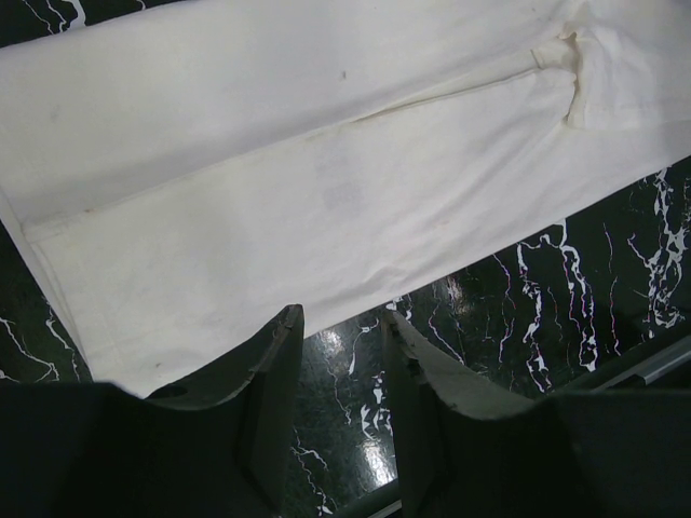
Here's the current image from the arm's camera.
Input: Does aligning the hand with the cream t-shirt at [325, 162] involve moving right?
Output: no
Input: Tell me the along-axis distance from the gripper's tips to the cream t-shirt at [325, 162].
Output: approximately 0.167 metres
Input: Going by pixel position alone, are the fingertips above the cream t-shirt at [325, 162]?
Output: no
